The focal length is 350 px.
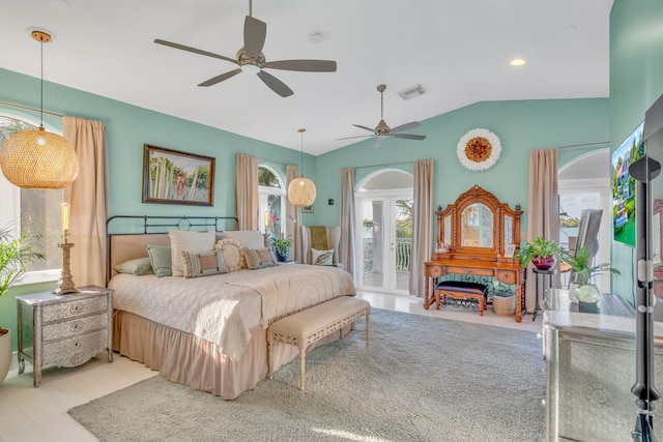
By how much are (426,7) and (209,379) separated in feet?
11.6

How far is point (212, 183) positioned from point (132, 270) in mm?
1760

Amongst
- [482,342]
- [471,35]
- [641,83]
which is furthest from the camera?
[482,342]

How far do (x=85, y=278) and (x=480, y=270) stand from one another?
16.1 feet

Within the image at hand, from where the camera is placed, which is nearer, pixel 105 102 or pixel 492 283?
pixel 105 102

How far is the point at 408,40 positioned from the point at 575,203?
3.54 metres

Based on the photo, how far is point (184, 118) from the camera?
4.74 meters

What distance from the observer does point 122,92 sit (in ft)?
12.6

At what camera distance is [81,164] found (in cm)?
362

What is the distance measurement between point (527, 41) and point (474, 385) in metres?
3.24

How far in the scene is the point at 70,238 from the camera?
358 cm

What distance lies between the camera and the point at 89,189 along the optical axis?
368 cm

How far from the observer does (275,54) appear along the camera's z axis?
337cm

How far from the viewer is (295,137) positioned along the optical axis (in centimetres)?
607

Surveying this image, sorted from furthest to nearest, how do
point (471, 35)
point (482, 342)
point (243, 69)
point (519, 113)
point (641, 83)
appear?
1. point (519, 113)
2. point (482, 342)
3. point (471, 35)
4. point (243, 69)
5. point (641, 83)

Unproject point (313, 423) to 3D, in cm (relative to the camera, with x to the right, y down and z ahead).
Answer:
(-12, 139, 241)

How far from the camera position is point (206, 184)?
5.01m

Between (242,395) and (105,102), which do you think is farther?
(105,102)

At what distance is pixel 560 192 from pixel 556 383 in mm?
4297

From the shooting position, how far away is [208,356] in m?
2.84

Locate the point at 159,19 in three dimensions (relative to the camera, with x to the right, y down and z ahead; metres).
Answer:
(-1.32, -1.54, 2.69)

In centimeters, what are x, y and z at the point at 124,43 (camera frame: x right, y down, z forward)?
(-173, -148, 295)

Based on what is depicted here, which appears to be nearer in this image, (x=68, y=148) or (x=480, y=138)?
(x=68, y=148)
